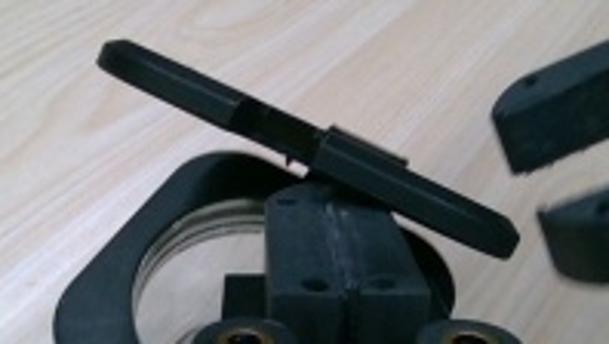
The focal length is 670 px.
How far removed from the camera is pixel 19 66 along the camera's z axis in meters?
0.303

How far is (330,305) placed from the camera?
83 millimetres

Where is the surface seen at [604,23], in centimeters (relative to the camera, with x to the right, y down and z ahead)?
(17.6, -8.7, 41.2)

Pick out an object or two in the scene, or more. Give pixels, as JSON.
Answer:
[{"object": "black collar", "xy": [99, 320]}]

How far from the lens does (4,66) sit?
302 mm

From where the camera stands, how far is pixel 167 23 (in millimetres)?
343

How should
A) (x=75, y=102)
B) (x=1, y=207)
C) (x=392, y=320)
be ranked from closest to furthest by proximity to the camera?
(x=392, y=320)
(x=1, y=207)
(x=75, y=102)

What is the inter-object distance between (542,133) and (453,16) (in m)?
0.246

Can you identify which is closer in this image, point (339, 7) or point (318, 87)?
point (318, 87)

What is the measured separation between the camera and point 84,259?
0.781 feet

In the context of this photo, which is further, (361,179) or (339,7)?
(339,7)

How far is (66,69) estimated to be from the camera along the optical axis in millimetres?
307

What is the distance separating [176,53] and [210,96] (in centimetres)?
20.0

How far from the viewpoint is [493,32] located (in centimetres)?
38.5

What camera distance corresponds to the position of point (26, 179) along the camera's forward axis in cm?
25.9

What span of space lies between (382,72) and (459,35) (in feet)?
0.203

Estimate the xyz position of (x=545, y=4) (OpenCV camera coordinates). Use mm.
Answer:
(143, -98, 415)

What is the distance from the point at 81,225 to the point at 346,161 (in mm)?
153
